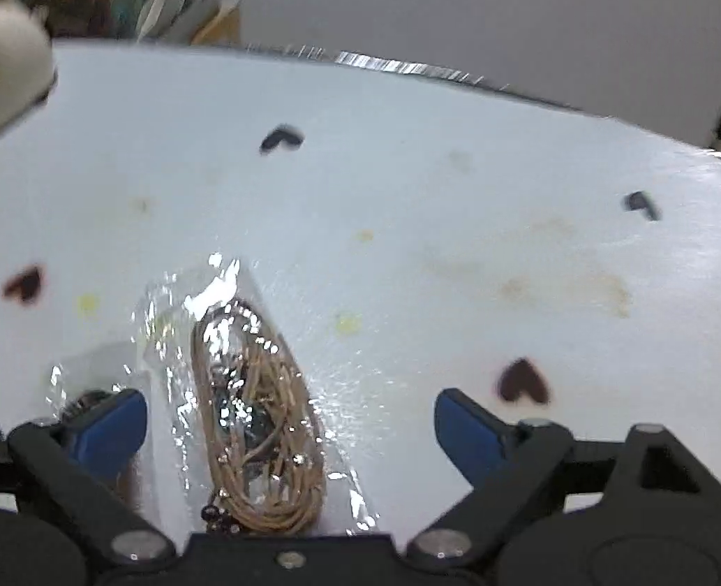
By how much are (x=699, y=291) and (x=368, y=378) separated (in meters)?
0.223

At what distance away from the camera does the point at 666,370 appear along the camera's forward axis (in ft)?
0.831

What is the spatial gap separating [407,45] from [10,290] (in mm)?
926

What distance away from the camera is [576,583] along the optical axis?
0.049 meters

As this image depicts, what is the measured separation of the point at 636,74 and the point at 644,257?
0.796m

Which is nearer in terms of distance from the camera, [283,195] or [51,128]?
[283,195]

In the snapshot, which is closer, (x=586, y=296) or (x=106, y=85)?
(x=586, y=296)

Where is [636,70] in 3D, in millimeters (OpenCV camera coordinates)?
(565, -427, 864)

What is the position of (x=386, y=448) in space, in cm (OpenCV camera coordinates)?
(1.3, 7.1, 23.1)

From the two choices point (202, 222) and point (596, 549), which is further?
point (202, 222)

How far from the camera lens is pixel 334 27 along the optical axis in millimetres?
985

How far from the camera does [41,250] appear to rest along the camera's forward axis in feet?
0.949

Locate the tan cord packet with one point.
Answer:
(263,411)

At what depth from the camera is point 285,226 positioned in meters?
0.304

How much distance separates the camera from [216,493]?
20.3cm

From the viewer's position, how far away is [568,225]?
311 millimetres

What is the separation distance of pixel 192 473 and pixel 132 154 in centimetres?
24.0

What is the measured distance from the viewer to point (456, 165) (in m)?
0.339
